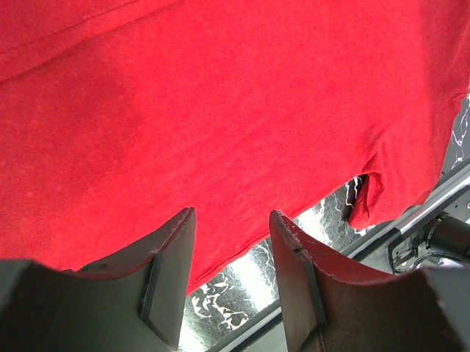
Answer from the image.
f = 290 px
The red cloth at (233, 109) within 9cm of the fingers' ends? -> nope
